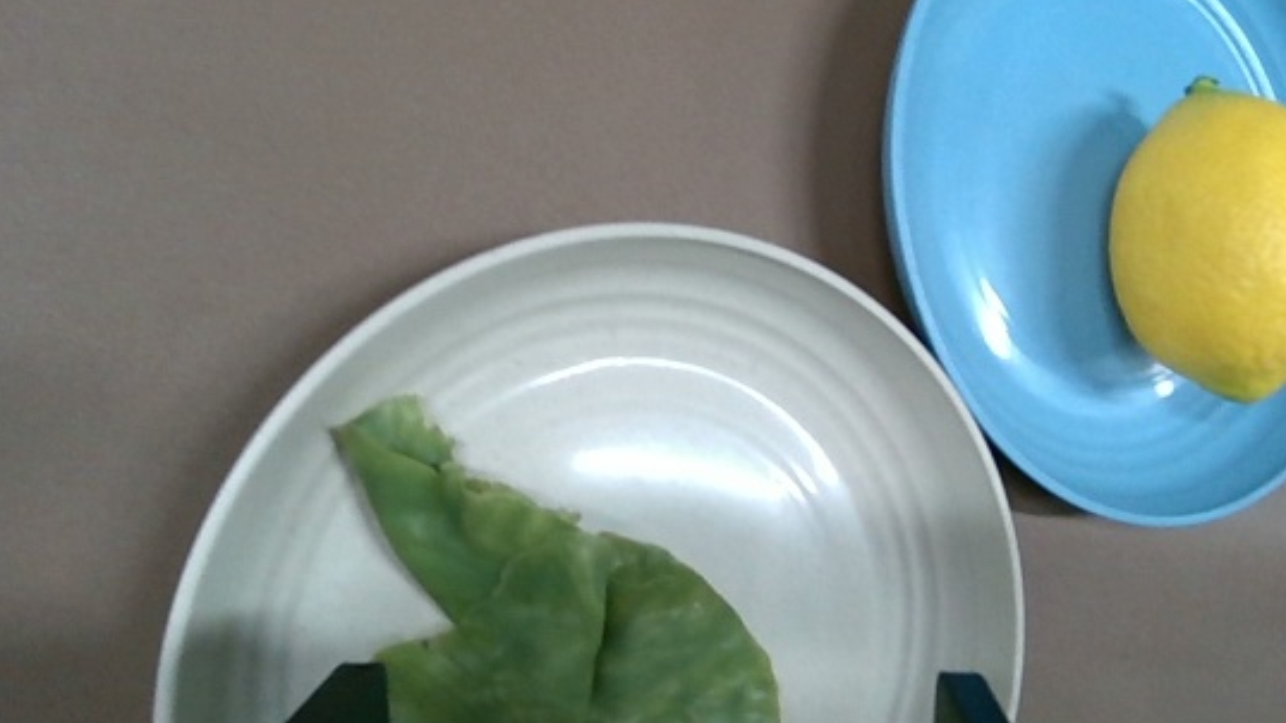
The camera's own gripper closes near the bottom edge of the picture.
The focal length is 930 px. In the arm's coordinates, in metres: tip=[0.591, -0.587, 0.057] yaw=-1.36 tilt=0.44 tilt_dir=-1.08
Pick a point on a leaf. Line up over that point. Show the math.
Leaf: at (573, 702)
Where the gripper would land: (597, 657)
Gap right in the image ≈ -0.005 m
Gap up in the image ≈ -0.009 m
Image right, in the arm's axes = (cos(yaw), sin(yaw)) = (cos(-1.36), sin(-1.36)) = (0.209, -0.978)
Image up, in the arm's axes = (-sin(yaw), cos(yaw)) = (0.978, 0.209)
Move = gap right · image right + gap up · image up = -0.005 · (0.209, -0.978) + (-0.009) · (0.978, 0.209) = (-0.010, 0.003) m
Goal = tip + move = (0.591, -0.587) + (-0.010, 0.003) = (0.581, -0.584) m
Distance to move = √((-0.010)² + 0.003²) = 0.010 m
Lined up before the move (within 0.02 m)? 0.010 < 0.02, so yes
